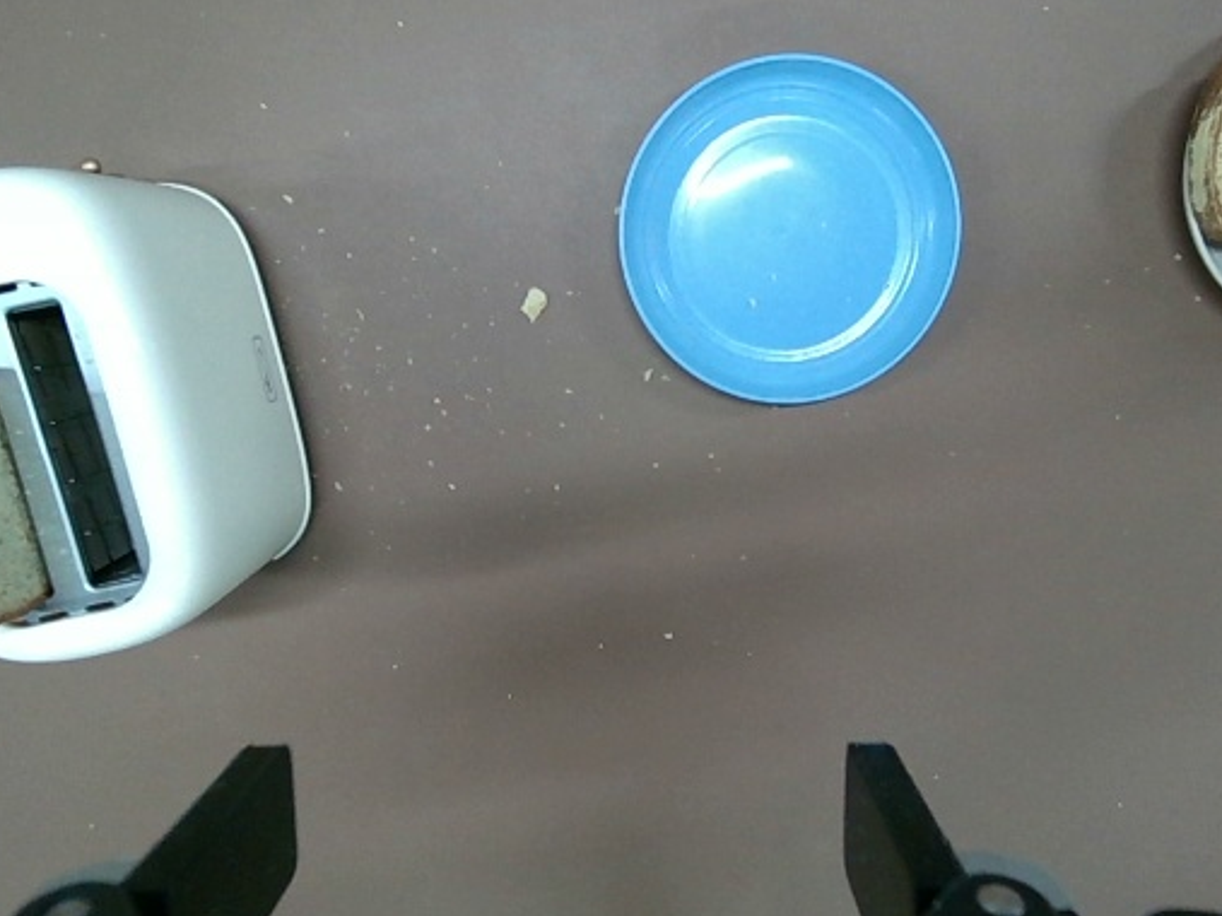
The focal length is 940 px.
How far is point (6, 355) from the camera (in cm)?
40.8
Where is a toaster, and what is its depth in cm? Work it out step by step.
Location: (102, 292)
Endpoints: (14, 170), (144, 639)
Apparent size = √((144 - 14)² + (639 - 170)²) = 487 px
Real size ≈ 21.3 cm
Distance from the camera = focal length × real size / apparent size = 940 × 21.3 / 487 = 41.1 cm
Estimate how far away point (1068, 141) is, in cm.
55.7
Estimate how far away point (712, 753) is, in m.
0.61
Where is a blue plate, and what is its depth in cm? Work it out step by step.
Location: (794, 208)
Endpoints: (790, 56), (790, 401)
Apparent size = 401 - 56 = 345 px
Real size ≈ 19.8 cm
Distance from the camera = focal length × real size / apparent size = 940 × 19.8 / 345 = 53.9 cm
